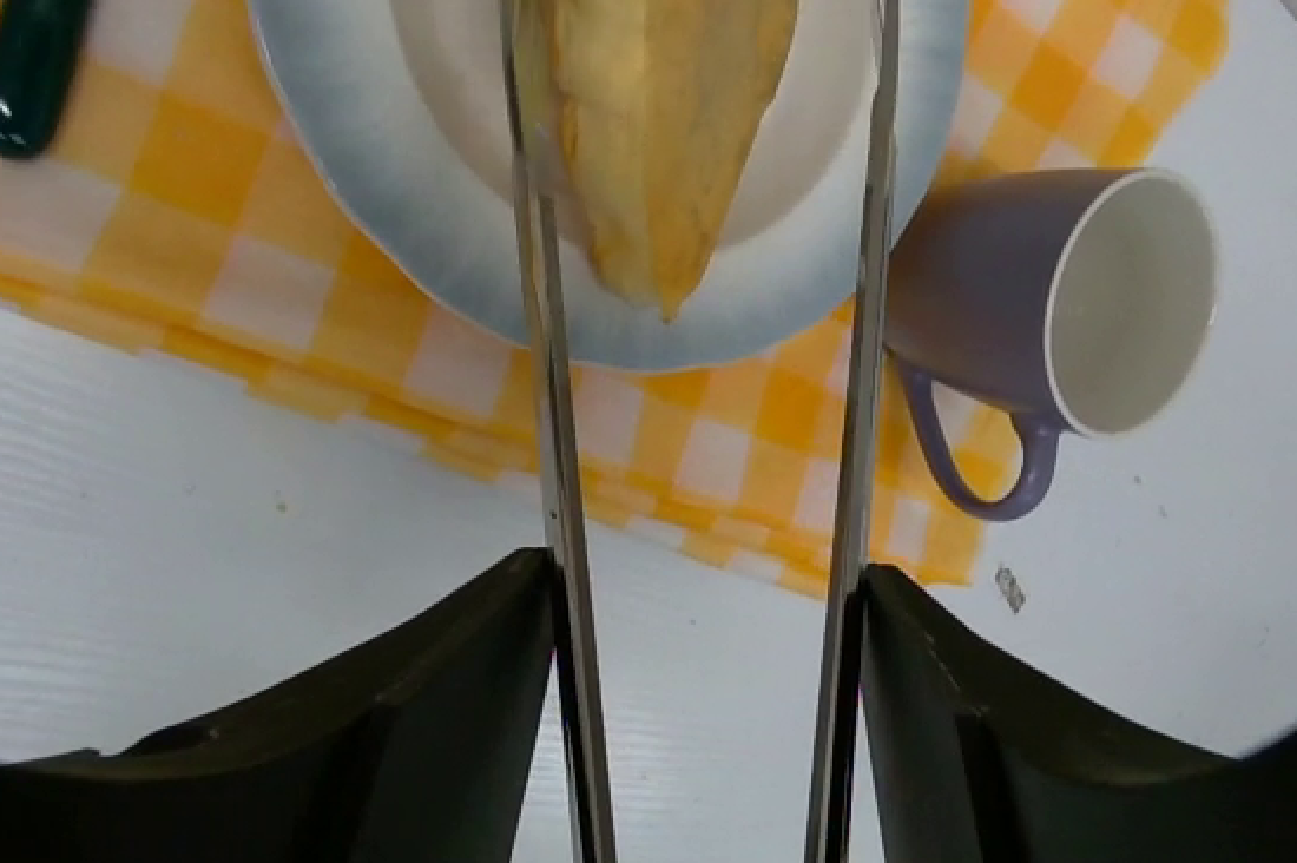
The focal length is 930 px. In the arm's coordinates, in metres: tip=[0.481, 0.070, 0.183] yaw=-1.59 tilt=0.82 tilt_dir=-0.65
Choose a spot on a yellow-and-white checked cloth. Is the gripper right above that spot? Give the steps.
Yellow-and-white checked cloth: pixel (196, 203)
Where the gripper would land: (462, 424)
Offset right in the image ≈ -0.059 m
Offset up in the image ≈ 0.060 m
Image right, in the arm's axes = (cos(yaw), sin(yaw)) = (cos(-1.59), sin(-1.59)) = (-0.019, -1.000)
Image up, in the arm's axes = (-sin(yaw), cos(yaw)) = (1.000, -0.019)
Move = offset right × image right + offset up × image up = -0.059 × (-0.019, -1.000) + 0.060 × (1.000, -0.019) = (0.061, 0.058) m
New position = tip + move = (0.481, 0.070) + (0.061, 0.058) = (0.542, 0.128) m
Length of the move = √(0.061² + 0.058²) = 0.084 m
Lined up (within 0.02 m)? 0.084 ≥ 0.02, so no
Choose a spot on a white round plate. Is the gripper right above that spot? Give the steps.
White round plate: pixel (338, 156)
Where the gripper would land: (462, 424)
Offset right in the image ≈ -0.030 m
Offset up in the image ≈ 0.070 m
Image right, in the arm's axes = (cos(yaw), sin(yaw)) = (cos(-1.59), sin(-1.59)) = (-0.019, -1.000)
Image up, in the arm's axes = (-sin(yaw), cos(yaw)) = (1.000, -0.019)
Move = offset right × image right + offset up × image up = -0.030 × (-0.019, -1.000) + 0.070 × (1.000, -0.019) = (0.071, 0.029) m
New position = tip + move = (0.481, 0.070) + (0.071, 0.029) = (0.552, 0.099) m
Length of the move = √(0.071² + 0.029²) = 0.077 m
Lined up (within 0.02 m)? 0.077 ≥ 0.02, so no
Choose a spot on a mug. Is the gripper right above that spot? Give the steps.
Mug: pixel (1022, 310)
Where the gripper would land: (462, 424)
Offset right in the image ≈ 0.143 m
Offset up in the image ≈ 0.032 m
Image right, in the arm's axes = (cos(yaw), sin(yaw)) = (cos(-1.59), sin(-1.59)) = (-0.019, -1.000)
Image up, in the arm's axes = (-sin(yaw), cos(yaw)) = (1.000, -0.019)
Move = offset right × image right + offset up × image up = 0.143 × (-0.019, -1.000) + 0.032 × (1.000, -0.019) = (0.029, -0.144) m
New position = tip + move = (0.481, 0.070) + (0.029, -0.144) = (0.510, -0.074) m
Length of the move = √(0.029² + (-0.144)²) = 0.147 m
Lined up (within 0.02 m)? 0.147 ≥ 0.02, so no
